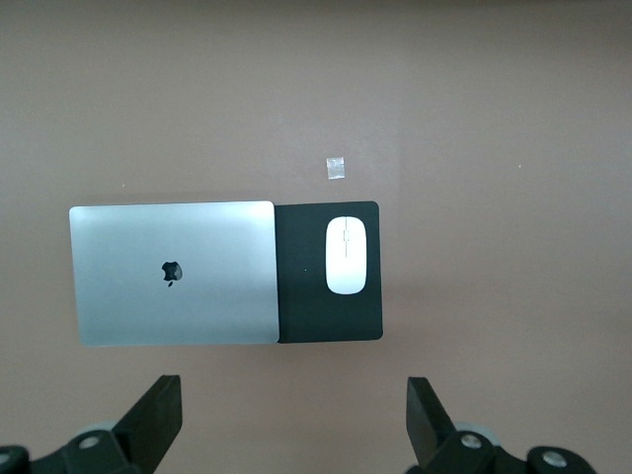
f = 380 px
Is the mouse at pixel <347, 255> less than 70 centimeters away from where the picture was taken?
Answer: yes
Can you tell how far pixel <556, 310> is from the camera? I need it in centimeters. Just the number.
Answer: 56.2
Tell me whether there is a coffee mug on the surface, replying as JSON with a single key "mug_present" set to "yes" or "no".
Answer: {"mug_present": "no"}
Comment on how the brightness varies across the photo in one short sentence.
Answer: The lighting is soft and somewhat dim, with the top edge darker than the middle.
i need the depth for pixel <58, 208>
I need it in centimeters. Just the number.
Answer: 56.8
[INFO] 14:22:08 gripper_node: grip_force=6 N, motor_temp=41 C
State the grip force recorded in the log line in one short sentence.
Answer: The recorded grip force is 6 N.
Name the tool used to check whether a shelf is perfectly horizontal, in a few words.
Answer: A spirit level
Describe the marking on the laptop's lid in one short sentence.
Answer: The lid has a dark apple-shaped logo with a bite taken out of it.
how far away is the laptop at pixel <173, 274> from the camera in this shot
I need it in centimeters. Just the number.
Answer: 55.8
